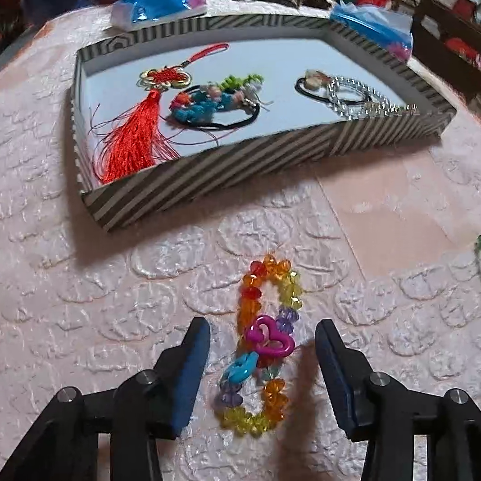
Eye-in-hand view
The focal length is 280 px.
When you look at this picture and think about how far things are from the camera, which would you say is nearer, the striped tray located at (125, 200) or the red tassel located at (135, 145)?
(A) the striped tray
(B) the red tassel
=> (A)
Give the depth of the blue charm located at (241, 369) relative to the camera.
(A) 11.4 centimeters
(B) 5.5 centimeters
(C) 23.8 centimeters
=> (A)
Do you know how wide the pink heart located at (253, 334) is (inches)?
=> 0.6 inches
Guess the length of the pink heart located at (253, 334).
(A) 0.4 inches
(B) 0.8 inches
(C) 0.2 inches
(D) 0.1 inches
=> (B)
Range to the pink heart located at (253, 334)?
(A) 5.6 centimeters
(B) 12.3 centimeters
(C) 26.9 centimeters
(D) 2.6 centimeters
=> (B)
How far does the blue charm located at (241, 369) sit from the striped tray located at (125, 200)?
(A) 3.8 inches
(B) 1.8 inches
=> (A)
